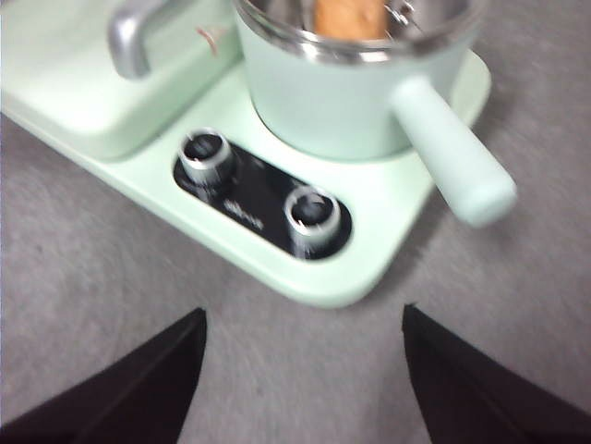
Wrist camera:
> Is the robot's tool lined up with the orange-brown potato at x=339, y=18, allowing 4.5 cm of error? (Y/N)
N.
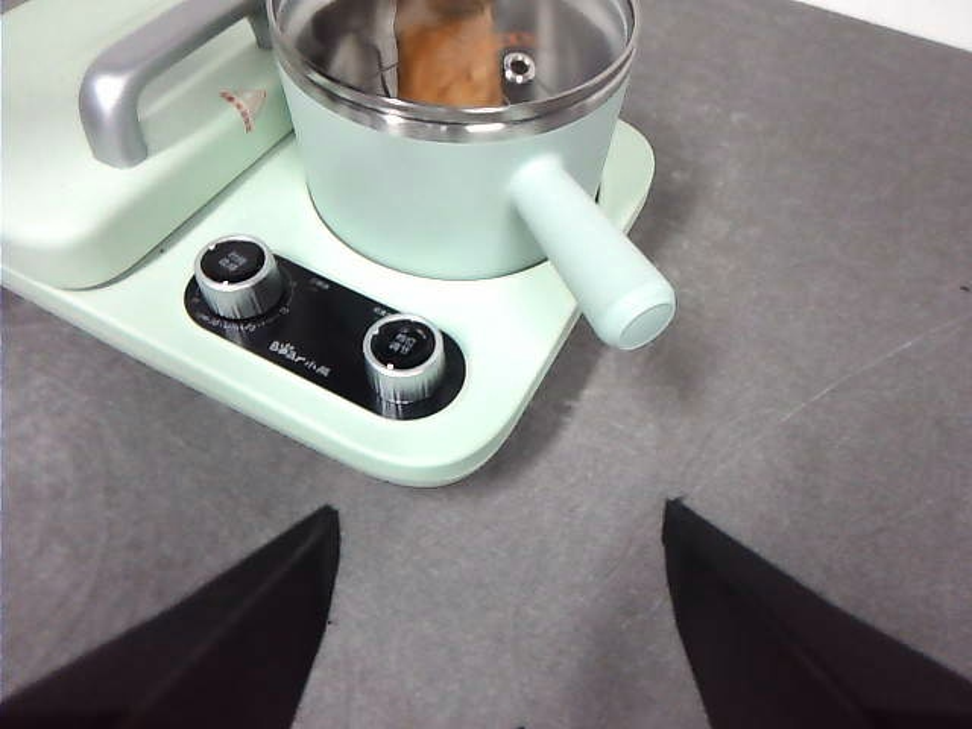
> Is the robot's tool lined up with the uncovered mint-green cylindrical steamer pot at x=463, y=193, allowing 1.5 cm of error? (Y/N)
N.
